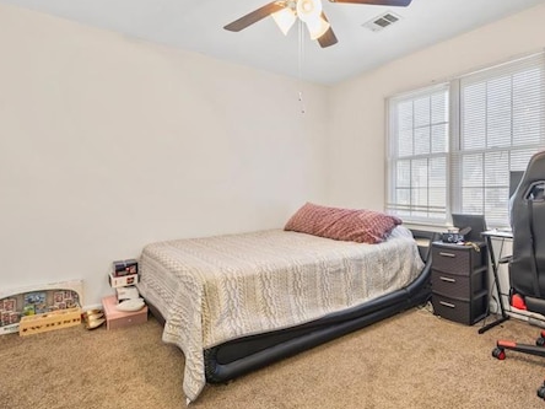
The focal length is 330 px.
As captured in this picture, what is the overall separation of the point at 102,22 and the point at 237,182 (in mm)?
1893

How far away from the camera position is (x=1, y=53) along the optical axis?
281 cm

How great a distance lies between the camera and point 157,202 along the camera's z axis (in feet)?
11.2

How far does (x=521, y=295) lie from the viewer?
5.69 ft

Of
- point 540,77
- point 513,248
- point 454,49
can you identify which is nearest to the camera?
point 513,248

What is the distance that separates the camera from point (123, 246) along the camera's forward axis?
329 cm

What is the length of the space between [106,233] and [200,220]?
86 centimetres

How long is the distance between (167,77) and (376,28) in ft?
6.81

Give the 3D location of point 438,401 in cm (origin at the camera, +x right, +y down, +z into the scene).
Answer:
(86, 100, 161)

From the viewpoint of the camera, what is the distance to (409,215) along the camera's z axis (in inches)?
139

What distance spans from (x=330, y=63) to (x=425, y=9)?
1.33 m

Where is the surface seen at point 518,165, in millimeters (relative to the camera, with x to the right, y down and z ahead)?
(2119, -338, 2567)

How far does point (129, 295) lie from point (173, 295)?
1.01 m

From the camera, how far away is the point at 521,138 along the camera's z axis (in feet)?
8.26

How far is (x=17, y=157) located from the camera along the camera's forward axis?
2892 mm

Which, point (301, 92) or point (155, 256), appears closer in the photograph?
point (155, 256)

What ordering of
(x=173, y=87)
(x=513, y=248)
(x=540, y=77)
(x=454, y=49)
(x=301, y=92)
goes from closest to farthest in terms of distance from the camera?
(x=513, y=248)
(x=540, y=77)
(x=454, y=49)
(x=173, y=87)
(x=301, y=92)

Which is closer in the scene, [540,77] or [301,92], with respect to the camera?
[540,77]

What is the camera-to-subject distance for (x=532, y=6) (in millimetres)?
2351

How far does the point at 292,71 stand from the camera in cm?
402

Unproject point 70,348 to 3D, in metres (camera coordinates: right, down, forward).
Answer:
(-1.37, 0.99, 2.51)

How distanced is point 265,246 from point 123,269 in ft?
4.29
